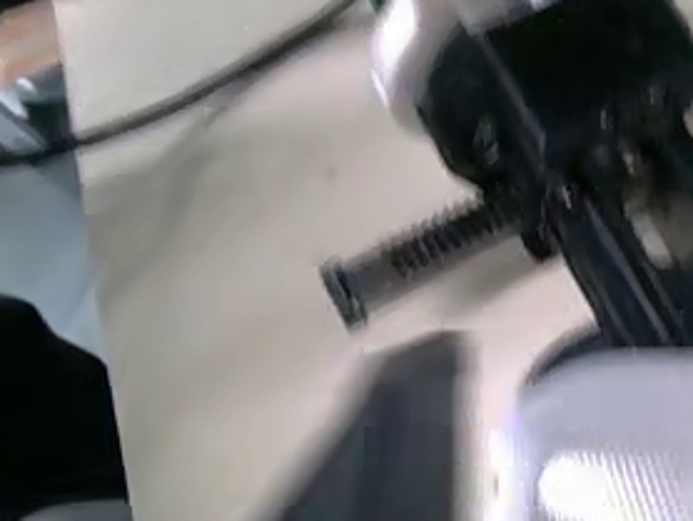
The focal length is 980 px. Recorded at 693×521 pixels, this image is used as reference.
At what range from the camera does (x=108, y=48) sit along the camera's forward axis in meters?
0.364

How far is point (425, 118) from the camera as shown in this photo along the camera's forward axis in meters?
0.190

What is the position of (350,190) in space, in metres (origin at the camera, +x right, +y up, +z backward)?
(0.002, 0.020, -0.280)

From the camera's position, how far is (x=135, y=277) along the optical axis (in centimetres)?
30.2

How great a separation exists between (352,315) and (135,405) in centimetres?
10.2

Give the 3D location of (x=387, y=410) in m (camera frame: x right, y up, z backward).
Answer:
(0.004, -0.013, -0.087)

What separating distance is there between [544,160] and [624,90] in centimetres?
1.8

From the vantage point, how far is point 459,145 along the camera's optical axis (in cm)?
19.0

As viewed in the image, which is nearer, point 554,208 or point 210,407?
point 554,208

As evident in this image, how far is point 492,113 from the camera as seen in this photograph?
0.578 ft

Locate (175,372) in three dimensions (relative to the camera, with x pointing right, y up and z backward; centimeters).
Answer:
(-4.5, -3.1, -27.6)

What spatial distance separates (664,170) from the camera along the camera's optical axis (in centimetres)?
17.3

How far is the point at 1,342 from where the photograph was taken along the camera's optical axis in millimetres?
854

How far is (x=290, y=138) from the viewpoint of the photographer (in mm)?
301

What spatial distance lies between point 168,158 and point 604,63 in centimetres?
18.6

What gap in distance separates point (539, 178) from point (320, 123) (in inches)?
5.36

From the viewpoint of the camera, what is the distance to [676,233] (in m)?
0.175

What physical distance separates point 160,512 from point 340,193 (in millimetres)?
98

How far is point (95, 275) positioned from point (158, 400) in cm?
5.5
